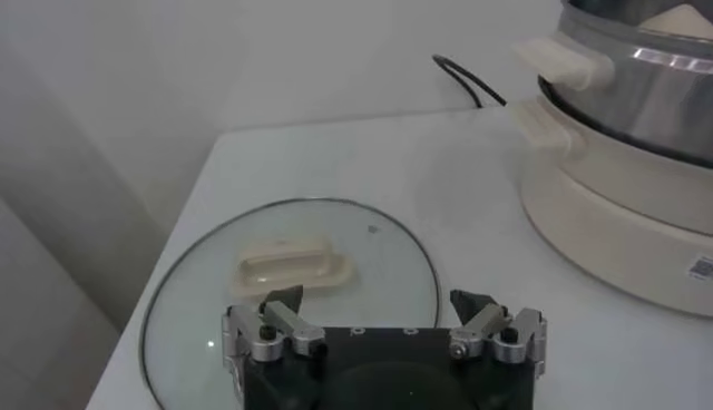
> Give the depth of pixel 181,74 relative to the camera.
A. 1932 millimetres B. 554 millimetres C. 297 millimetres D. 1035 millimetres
B
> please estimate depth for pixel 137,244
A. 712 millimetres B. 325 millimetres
A
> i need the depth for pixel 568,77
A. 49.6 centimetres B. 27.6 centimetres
B
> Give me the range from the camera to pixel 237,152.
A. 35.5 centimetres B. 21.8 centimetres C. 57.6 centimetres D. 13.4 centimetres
C
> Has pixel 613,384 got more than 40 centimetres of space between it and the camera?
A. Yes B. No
B
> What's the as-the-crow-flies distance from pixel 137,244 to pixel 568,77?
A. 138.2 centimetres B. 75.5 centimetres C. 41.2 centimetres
B
